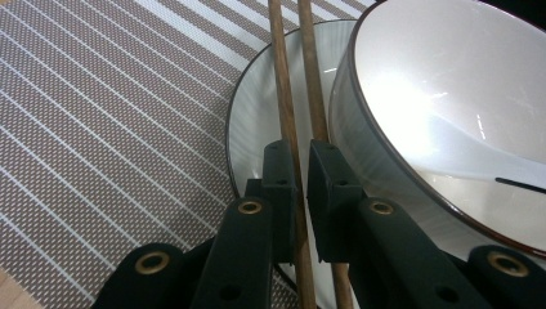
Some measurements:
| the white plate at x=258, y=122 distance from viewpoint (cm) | 14.3 |
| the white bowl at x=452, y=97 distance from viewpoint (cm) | 13.7 |
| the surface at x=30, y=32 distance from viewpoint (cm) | 17.1 |
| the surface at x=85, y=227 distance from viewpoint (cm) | 12.5 |
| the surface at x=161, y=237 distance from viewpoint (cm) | 12.8 |
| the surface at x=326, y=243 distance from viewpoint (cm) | 8.1 |
